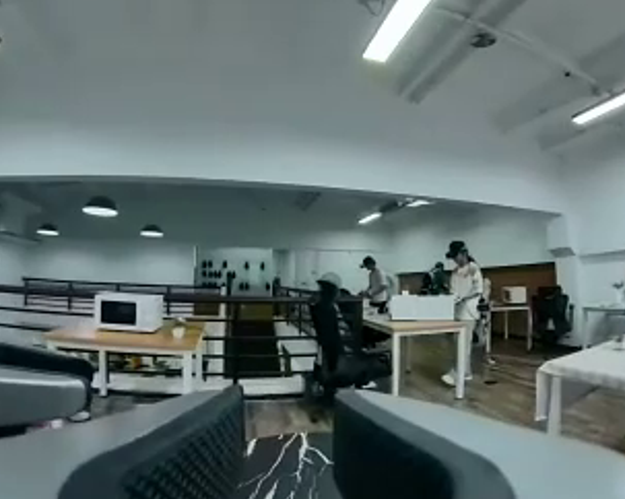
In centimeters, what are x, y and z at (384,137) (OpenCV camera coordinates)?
(90.0, -137.6, 365.6)

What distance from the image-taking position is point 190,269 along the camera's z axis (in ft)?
14.606

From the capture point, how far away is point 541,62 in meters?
2.854

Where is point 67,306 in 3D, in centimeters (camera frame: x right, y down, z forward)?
(-279.9, 67.8, 293.6)

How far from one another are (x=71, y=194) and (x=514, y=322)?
306.00 inches

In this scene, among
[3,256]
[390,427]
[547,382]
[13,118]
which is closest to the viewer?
[390,427]

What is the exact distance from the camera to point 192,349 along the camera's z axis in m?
1.850

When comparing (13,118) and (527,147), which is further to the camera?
(527,147)

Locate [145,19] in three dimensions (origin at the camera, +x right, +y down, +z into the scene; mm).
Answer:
(-1679, -2360, 2456)

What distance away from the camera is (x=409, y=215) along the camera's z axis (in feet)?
18.363

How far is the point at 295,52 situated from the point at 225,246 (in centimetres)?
289.2

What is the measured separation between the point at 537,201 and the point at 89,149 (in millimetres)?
5982

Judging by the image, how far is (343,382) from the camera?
7.926 ft

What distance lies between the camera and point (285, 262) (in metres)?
4.921

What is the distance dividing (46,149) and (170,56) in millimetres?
1707

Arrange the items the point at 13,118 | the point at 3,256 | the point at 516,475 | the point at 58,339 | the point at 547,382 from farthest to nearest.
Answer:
the point at 3,256 → the point at 13,118 → the point at 58,339 → the point at 547,382 → the point at 516,475

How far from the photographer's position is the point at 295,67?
3334 mm

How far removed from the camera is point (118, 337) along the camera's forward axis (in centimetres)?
185.6

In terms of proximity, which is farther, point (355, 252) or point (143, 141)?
point (355, 252)

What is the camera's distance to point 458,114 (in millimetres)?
4001

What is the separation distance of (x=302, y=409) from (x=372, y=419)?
2974mm

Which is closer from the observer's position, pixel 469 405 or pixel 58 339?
pixel 58 339

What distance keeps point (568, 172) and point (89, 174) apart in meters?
6.657
